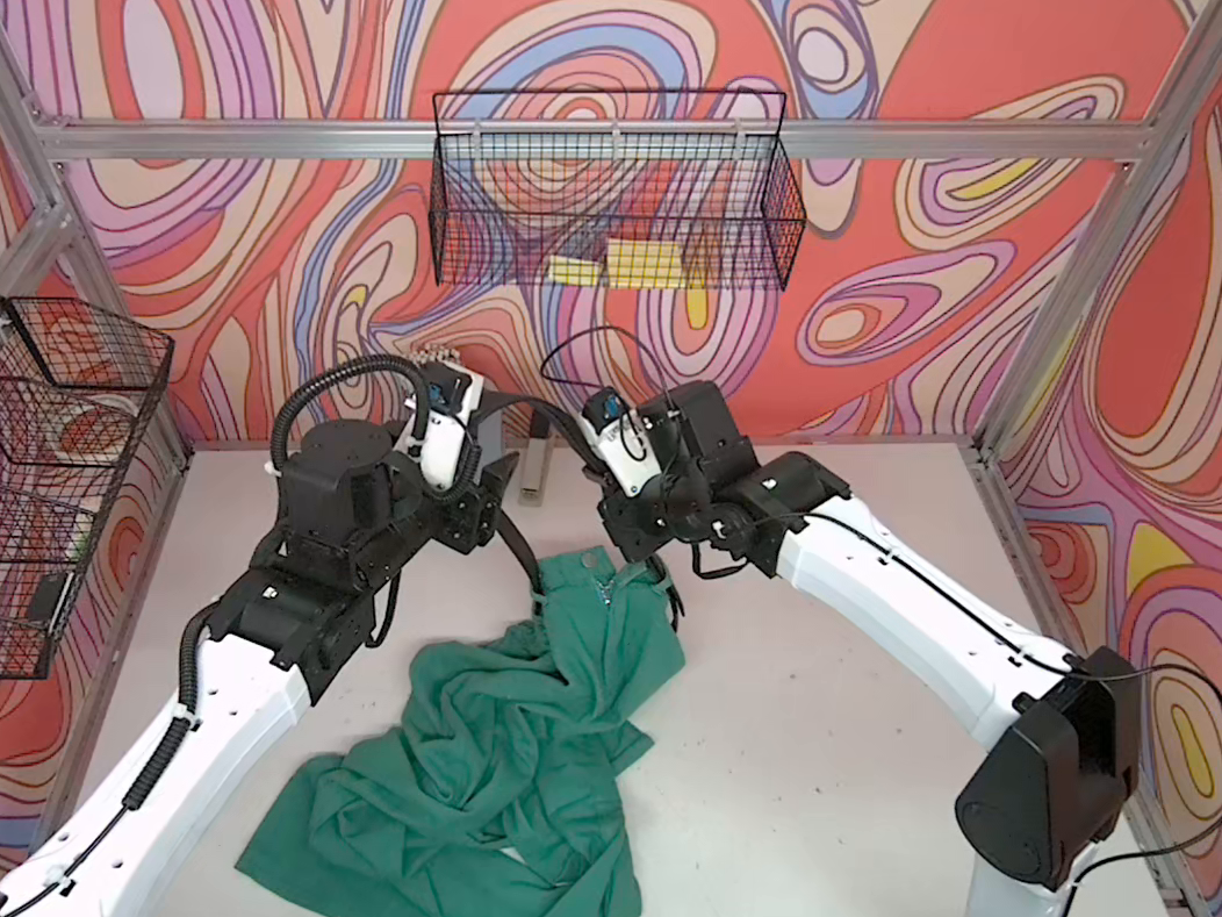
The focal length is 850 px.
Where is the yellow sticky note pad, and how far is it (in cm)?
(626, 273), 85.4 cm
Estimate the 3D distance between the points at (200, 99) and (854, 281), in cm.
79.3
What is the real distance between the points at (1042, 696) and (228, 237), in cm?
96.3
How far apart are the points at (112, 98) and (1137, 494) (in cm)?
119.9
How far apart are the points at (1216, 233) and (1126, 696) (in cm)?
63.6
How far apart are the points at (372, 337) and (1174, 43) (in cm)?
94.1
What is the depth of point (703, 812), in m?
0.894
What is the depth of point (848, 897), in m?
0.867
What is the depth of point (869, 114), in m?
0.929
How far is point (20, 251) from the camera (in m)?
0.887
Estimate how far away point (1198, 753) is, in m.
0.879
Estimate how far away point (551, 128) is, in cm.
90.2
